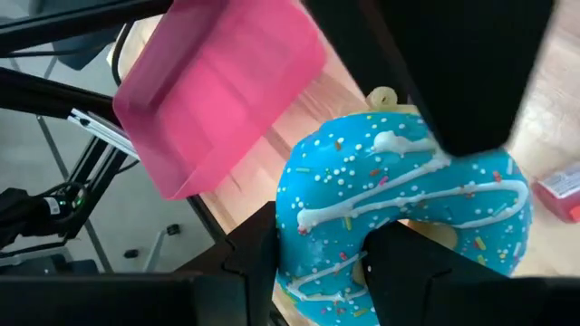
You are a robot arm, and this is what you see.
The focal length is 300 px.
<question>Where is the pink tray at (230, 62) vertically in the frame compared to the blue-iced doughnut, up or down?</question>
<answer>Up.</answer>
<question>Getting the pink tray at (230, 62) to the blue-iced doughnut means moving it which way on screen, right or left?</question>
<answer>Right.</answer>
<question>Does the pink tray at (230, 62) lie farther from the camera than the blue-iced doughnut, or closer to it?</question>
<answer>Farther.</answer>
